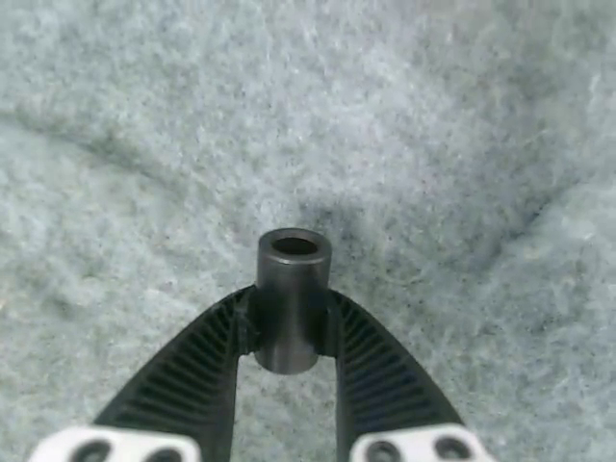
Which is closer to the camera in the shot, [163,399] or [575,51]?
[163,399]

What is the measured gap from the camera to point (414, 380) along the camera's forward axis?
0.092m

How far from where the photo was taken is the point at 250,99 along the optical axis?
0.126 meters

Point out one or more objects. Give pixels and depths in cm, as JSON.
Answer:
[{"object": "held sleeve", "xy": [293, 279], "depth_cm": 10.7}]

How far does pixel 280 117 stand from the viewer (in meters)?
0.127

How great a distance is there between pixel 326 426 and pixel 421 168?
8.7 centimetres

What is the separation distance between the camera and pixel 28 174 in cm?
12.3

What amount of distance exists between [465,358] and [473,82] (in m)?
0.086

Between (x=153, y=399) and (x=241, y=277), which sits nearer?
(x=153, y=399)

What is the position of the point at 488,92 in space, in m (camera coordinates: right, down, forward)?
(0.055, -0.040, 0.131)

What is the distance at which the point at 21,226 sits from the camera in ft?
0.410

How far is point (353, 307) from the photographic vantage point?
11.6 centimetres

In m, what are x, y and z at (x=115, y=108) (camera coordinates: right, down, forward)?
(-0.053, -0.034, 0.123)

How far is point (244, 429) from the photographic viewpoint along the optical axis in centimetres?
13.7

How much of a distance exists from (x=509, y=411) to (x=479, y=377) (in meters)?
0.016

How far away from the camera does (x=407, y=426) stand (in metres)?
0.080

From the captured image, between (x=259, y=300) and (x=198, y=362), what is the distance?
0.024 metres
